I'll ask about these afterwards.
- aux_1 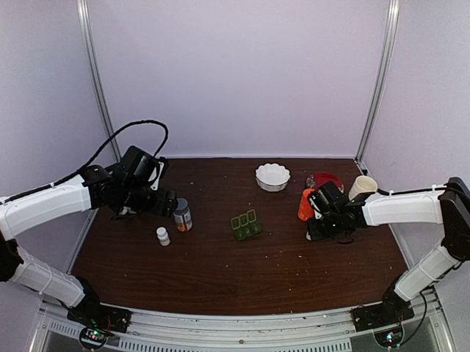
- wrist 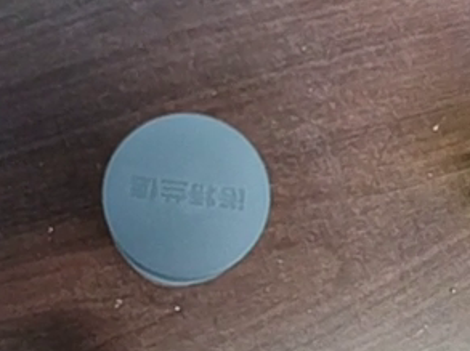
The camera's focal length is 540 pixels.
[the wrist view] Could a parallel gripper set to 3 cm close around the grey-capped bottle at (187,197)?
Nope

